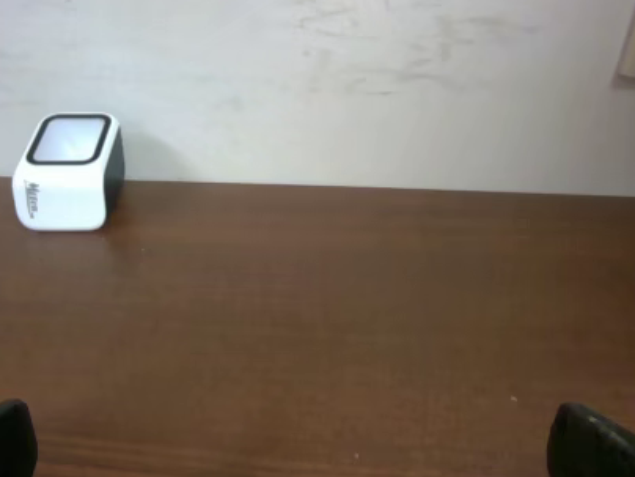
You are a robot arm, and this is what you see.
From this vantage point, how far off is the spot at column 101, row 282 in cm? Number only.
43.1
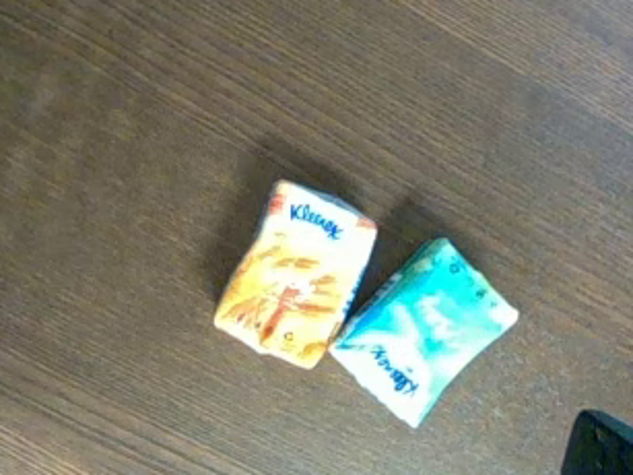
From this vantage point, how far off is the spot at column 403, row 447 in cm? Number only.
34.9
